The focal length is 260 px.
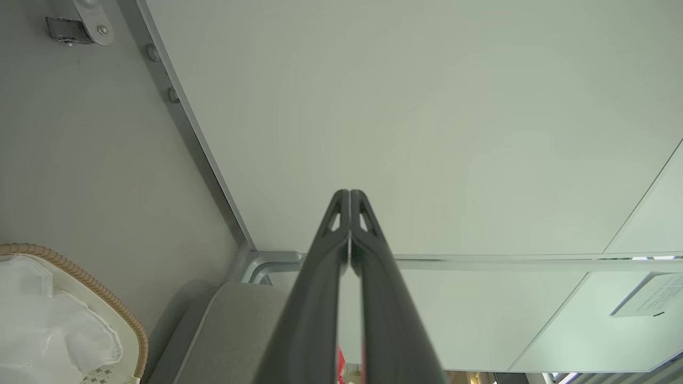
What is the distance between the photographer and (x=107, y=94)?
1.572 feet

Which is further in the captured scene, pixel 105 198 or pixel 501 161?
pixel 501 161

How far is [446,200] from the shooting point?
0.71m

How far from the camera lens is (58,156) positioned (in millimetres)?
397

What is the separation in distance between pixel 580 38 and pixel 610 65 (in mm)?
89

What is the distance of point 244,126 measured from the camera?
2.038 ft

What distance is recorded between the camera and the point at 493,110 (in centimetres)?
54.3

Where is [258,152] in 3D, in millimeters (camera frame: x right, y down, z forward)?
(-215, -77, 665)

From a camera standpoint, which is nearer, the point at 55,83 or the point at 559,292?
the point at 55,83

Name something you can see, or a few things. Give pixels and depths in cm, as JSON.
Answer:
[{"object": "basket", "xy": [125, 320], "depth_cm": 36.5}]

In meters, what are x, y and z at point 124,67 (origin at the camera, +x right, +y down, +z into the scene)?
(-0.449, -0.238, 0.515)

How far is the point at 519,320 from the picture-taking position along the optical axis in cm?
105.3

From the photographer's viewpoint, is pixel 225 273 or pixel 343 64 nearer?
pixel 343 64

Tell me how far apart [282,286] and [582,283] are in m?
1.09

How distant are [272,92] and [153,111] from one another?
0.29 metres

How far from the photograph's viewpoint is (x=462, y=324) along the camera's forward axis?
1109 millimetres

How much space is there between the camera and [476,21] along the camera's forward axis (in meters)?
0.45

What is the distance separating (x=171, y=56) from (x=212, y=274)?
2.022 feet
